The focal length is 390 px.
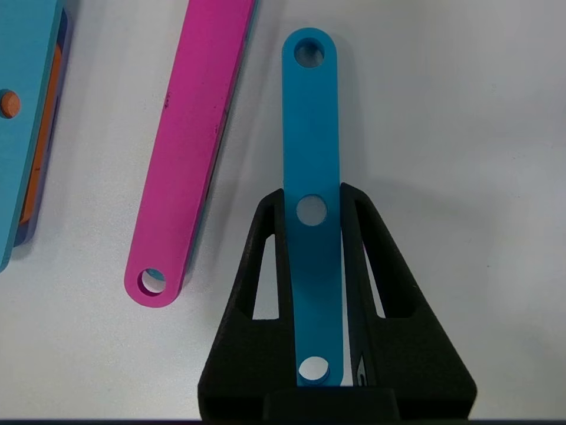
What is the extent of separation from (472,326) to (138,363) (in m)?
0.124

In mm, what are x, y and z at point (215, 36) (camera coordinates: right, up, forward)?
(-21, 55, 121)

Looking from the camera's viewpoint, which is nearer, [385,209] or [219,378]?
[219,378]

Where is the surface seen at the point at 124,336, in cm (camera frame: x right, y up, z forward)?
(-6.0, -4.6, 14.3)

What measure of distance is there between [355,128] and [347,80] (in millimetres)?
17

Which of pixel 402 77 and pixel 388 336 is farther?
pixel 402 77

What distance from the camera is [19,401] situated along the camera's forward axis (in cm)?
14.6

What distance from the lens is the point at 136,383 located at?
144 mm

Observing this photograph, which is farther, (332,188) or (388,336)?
(332,188)

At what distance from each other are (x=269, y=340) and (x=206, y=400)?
0.017 meters

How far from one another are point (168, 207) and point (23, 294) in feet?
0.229

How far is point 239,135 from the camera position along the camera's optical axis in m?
0.135

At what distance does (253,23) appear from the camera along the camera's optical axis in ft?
0.431

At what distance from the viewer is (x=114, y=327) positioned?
0.143 meters

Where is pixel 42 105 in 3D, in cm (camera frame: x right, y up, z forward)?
(-8.0, 3.6, 12.7)

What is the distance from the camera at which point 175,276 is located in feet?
0.421

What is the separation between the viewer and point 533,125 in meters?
0.132

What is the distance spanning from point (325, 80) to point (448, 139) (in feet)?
0.157

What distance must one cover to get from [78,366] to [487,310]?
0.154 meters

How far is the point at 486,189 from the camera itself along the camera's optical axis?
0.441ft

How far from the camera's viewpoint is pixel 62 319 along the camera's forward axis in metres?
0.143
